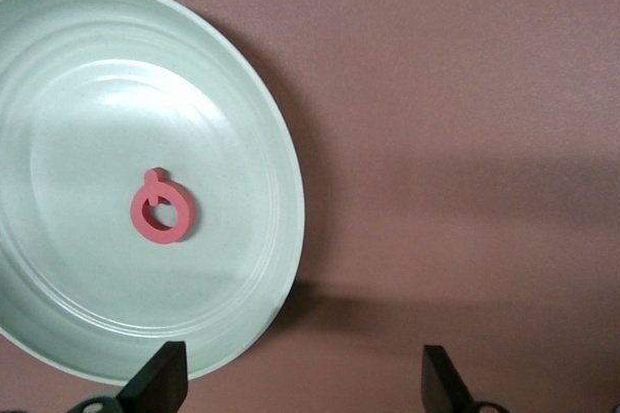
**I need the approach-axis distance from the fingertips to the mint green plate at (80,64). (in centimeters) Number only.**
4.4

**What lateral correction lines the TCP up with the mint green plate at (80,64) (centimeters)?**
11.4 to the left

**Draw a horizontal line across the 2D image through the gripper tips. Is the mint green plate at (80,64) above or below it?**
above

